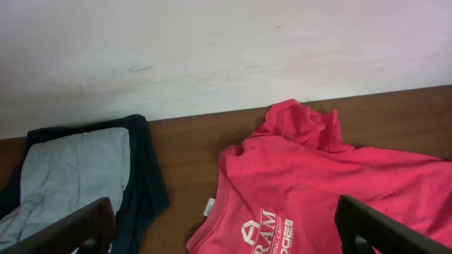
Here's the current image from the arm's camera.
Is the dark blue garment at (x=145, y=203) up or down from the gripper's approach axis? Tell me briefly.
Shift down.
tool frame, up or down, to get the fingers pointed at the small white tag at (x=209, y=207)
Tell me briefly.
Move the gripper down.
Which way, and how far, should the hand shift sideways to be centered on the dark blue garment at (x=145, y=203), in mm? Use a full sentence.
The lateral offset of the dark blue garment at (x=145, y=203) from the gripper fingertips is 150mm left.
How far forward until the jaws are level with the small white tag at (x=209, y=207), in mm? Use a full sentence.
The approach-axis offset between the TCP and the small white tag at (x=209, y=207) is 256mm.
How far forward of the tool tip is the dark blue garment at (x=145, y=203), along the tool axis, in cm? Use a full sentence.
Moving straight along its axis, the tool tip reaches the level of the dark blue garment at (x=145, y=203) after 24.5cm.
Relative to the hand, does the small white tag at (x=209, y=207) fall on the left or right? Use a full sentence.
Measured against the claw, the small white tag at (x=209, y=207) lies left.
